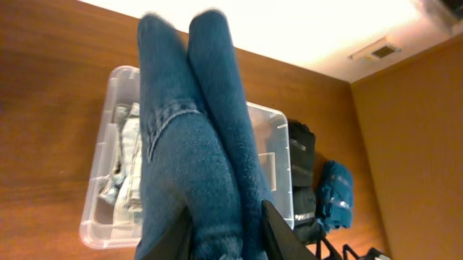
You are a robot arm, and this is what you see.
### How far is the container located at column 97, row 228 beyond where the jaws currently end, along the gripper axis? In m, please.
0.160

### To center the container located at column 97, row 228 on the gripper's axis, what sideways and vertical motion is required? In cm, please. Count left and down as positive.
[+18.8, +19.3]

